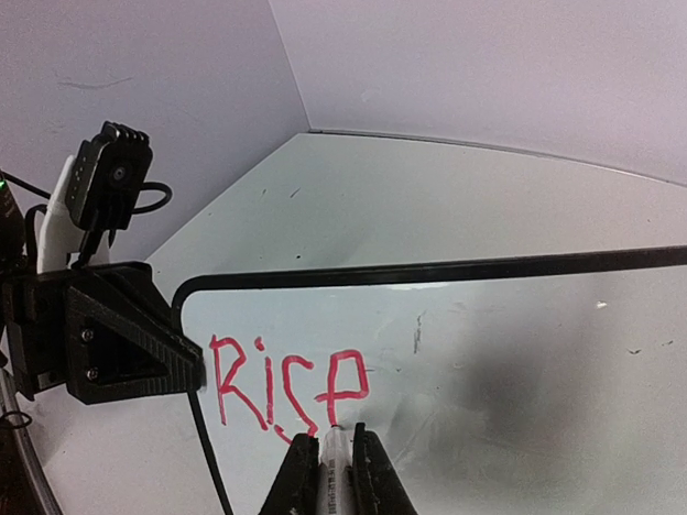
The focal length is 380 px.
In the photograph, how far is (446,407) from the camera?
12.6 centimetres

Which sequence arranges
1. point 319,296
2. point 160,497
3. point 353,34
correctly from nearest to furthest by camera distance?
point 319,296 < point 160,497 < point 353,34

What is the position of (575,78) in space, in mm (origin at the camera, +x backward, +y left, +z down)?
(-413, -317, -243)

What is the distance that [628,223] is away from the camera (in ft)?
1.156

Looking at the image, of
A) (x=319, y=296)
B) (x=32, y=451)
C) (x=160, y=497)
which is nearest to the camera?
(x=319, y=296)

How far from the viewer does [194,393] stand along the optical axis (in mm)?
158

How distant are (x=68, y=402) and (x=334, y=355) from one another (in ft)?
1.390

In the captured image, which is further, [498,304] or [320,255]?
[320,255]

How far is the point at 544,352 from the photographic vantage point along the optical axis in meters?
0.113

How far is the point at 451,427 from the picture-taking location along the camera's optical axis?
0.413ft

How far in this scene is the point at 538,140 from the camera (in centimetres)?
51.2

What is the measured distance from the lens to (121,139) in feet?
0.503

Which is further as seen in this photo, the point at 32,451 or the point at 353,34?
the point at 353,34

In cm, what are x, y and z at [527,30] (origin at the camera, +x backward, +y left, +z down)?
(-40.9, -25.1, -30.6)

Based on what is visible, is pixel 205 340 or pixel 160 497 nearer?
pixel 205 340

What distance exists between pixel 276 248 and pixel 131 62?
360 millimetres

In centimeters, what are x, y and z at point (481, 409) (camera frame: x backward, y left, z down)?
(-12.2, -4.9, 5.4)

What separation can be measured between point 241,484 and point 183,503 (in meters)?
0.158

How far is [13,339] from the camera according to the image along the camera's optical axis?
0.134 m

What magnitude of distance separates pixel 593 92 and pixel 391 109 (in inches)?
13.60

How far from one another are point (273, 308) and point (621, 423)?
0.142 metres

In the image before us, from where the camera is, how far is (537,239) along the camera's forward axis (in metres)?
0.376

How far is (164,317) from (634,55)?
0.566 meters
